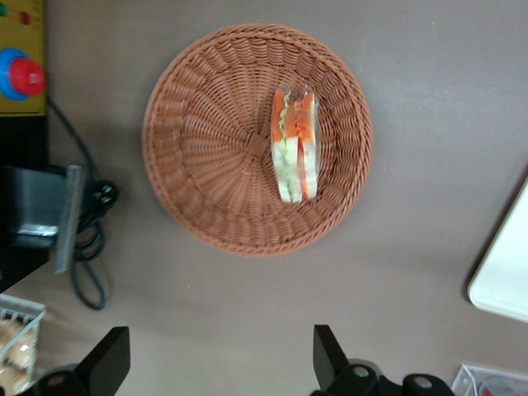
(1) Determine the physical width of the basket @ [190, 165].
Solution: 29.0 cm
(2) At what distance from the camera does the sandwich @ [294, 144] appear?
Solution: 33.8 cm
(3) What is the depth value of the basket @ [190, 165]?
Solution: 45.7 cm
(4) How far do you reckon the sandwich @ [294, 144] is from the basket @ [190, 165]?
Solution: 18.3 cm
